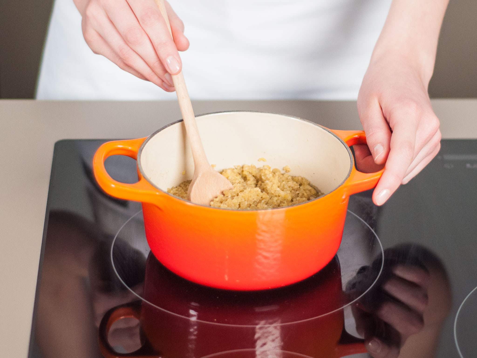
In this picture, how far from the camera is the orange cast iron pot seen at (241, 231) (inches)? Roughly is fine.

22 inches

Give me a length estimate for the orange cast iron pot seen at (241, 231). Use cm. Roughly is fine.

23 centimeters

